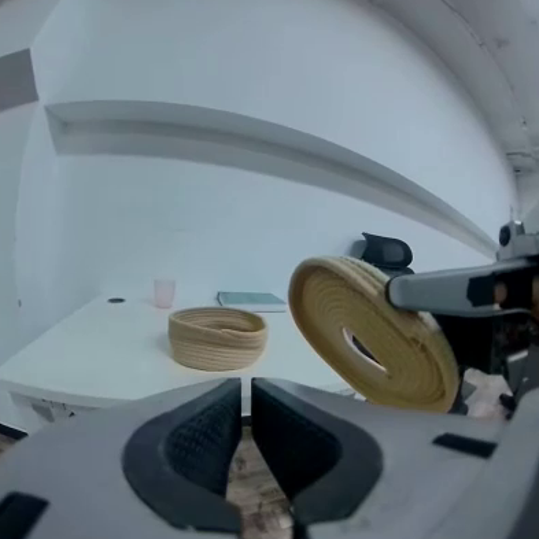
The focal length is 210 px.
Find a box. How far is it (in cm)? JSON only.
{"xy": [217, 335], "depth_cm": 36.4}
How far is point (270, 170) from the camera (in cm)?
85.6
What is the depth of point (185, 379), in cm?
34.0
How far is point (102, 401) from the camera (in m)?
0.253
